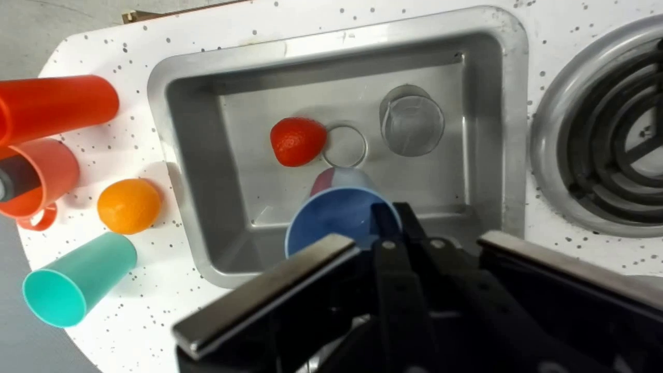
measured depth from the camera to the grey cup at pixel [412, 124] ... 25.4 centimetres
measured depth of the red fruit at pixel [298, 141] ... 30.0 centimetres
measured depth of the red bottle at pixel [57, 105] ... 23.1 centimetres
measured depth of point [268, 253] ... 33.9 centimetres
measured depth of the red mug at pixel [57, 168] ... 28.0 centimetres
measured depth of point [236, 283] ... 31.4 centimetres
